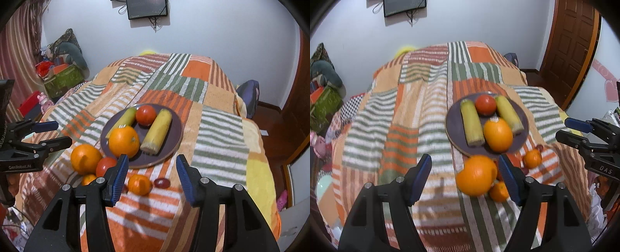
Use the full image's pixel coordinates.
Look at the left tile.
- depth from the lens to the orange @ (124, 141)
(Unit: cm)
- 20.7 cm.
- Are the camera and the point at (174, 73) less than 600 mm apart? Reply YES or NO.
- YES.
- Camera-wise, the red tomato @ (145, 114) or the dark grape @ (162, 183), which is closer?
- The dark grape.
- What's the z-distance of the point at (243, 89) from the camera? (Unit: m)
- 0.991 m.
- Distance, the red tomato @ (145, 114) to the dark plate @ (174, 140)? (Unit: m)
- 0.086 m.
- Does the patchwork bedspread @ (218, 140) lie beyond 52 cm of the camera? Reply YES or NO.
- NO.
